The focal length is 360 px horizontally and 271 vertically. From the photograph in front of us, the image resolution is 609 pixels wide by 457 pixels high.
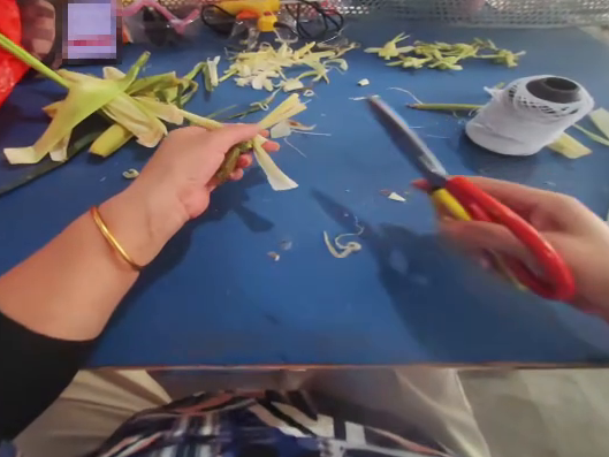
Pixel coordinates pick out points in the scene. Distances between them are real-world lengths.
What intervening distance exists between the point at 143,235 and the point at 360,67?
0.42m

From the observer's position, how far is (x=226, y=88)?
41.6cm

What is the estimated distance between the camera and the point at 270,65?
44.4cm

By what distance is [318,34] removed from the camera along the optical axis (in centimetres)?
50.6

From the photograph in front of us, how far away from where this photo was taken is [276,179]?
0.29 metres

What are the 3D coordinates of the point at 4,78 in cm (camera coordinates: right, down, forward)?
(-29.7, -18.9, 28.1)

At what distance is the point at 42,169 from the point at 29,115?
12.9cm

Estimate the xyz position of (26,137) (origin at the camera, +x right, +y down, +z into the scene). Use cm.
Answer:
(-32.1, -13.0, 35.5)

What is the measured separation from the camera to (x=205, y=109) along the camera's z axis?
397 mm

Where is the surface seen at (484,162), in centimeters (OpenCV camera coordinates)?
(18.4, -9.4, 41.3)

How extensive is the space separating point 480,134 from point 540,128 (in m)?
0.05

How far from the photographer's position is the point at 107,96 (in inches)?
13.20

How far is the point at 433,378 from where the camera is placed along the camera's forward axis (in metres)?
0.42

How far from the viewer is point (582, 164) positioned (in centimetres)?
42.0

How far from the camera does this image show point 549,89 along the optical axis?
338 mm

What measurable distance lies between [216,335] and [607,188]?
0.40 meters

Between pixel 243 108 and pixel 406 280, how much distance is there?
0.28 meters
